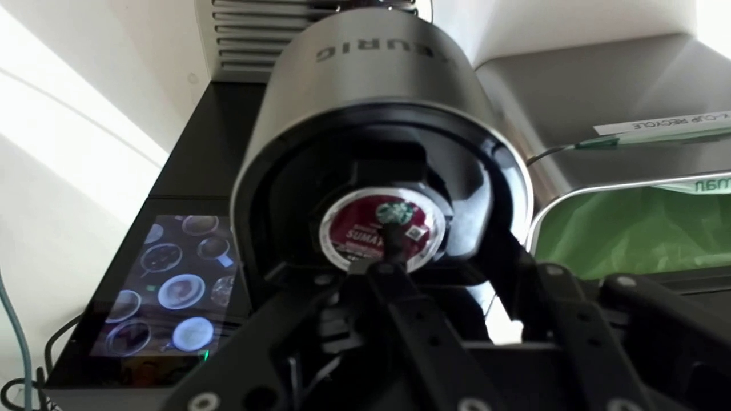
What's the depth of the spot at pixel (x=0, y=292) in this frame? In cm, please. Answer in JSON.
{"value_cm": 57.6}
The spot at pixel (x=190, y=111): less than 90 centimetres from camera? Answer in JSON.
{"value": true}
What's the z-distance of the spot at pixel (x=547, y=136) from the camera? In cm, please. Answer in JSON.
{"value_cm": 31.1}
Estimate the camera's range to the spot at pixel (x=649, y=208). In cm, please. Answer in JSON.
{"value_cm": 37.3}
